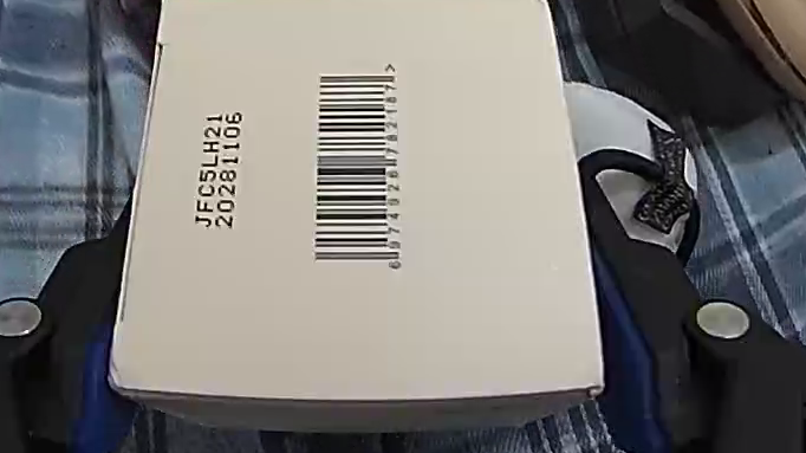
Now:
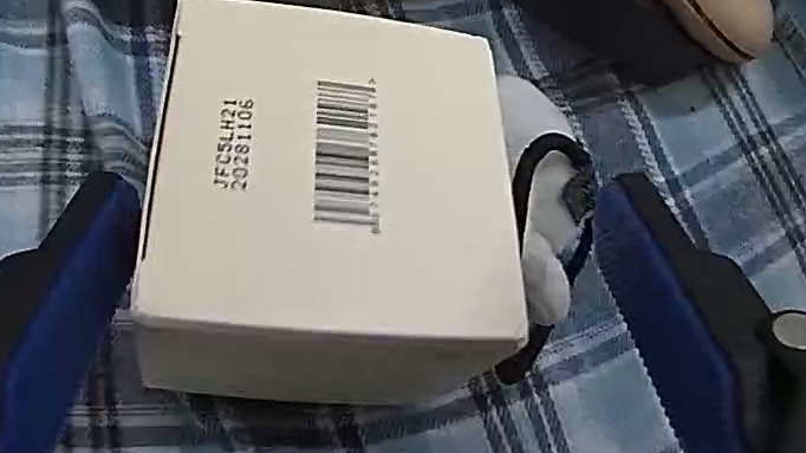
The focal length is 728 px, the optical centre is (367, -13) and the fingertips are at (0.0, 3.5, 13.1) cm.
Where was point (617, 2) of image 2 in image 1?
[701, 50]
